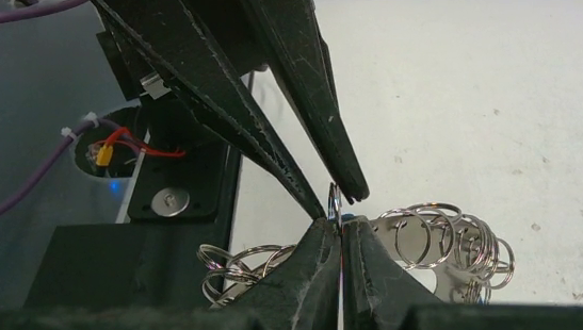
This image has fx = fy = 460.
nearer the camera, the spot at 66,146 or the spot at 145,258: the spot at 145,258
camera depth of the spot at 57,36: 57.6 cm
camera range to the spot at 462,40: 52.4 cm
the spot at 530,70 minus the spot at 9,325 depth: 44.2 cm
the spot at 448,98 range from camera: 45.8 cm
the spot at 462,40 to the spot at 9,325 dist: 55.8 cm
